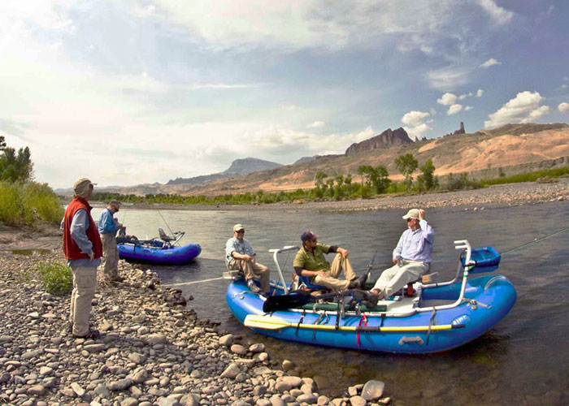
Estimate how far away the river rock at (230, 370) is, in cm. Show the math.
Edge pixels: (236, 363), (223, 377)
Actual size ≈ 30.2 cm
Apparent size = √((236 − 223)² + (377 − 363)²) = 19 px
Focal length ≈ 390 px
Distance from the camera = focal length × actual size / apparent size = 390 × 30.2 / 19 = 619.9 cm
